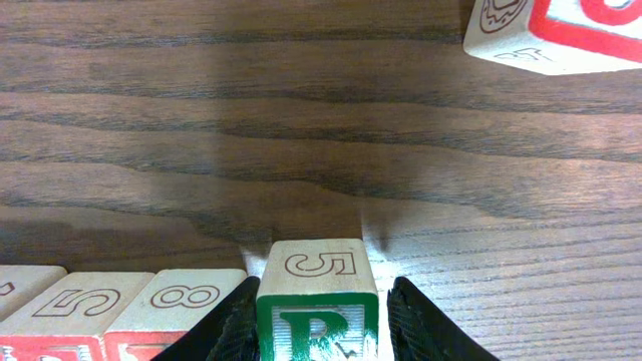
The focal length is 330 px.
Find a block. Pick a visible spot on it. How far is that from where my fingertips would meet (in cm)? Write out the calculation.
Where the fingertips would meet: at (320, 296), depth: about 9.5 cm
Block: at (317, 301), depth: about 7.7 cm
Ahead = object depth - fingertip depth = 7.7 - 9.5 = -1.8 cm
Right of the fingertips: about 0.0 cm
Down from the fingertips: about -0.5 cm
Total distance = sqrt(ahead^2 + right^2 + down^2) = sqrt((-1.8)^2 + 0.0^2 + (-0.5)^2) = 1.9 cm
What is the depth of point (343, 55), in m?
0.092
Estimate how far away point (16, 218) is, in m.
0.104
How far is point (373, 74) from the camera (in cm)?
9.4
